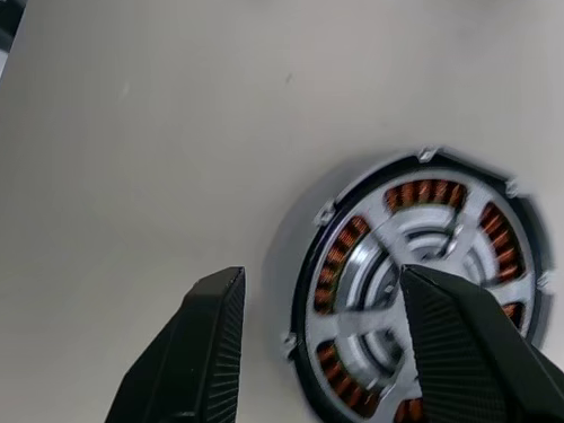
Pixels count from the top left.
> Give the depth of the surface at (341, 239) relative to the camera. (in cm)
13.2
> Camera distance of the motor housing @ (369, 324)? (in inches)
5.3
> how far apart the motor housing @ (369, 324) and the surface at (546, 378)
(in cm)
7.3
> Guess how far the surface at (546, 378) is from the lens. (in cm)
6.2
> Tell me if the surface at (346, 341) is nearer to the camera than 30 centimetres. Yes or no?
Yes
